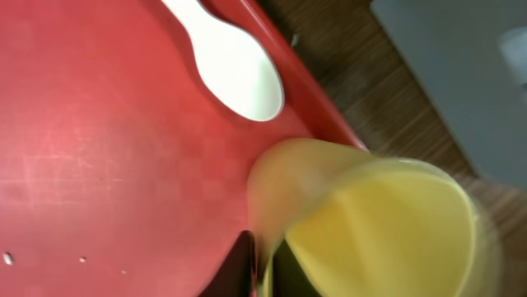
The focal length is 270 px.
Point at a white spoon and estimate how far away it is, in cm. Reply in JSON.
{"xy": [240, 77], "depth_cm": 12.9}
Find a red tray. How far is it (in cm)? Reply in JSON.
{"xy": [128, 153], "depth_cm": 13.9}
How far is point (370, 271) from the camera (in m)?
0.130
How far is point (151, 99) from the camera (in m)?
0.135
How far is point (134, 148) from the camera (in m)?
0.139
